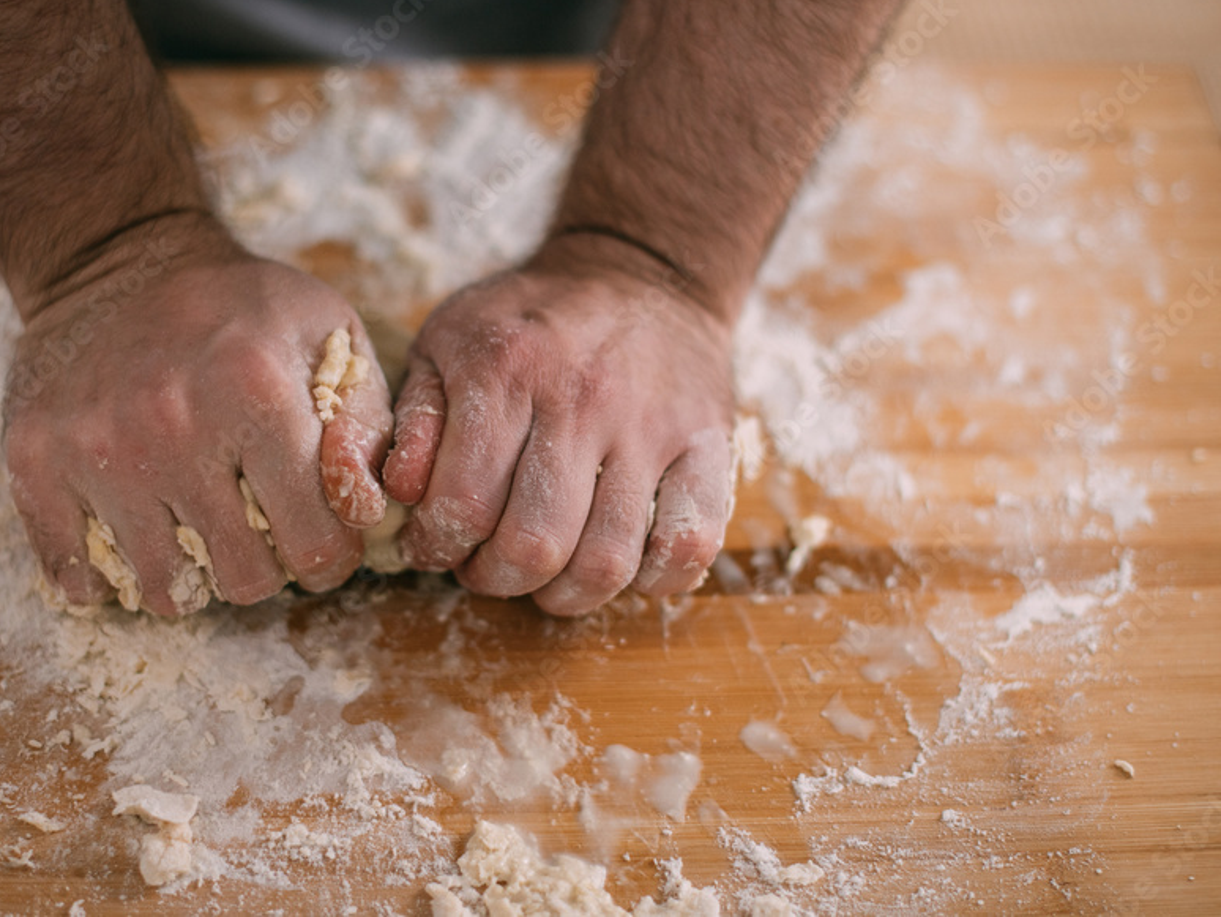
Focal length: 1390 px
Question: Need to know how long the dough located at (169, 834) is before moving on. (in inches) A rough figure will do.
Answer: 1

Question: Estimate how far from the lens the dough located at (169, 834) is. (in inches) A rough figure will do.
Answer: 14

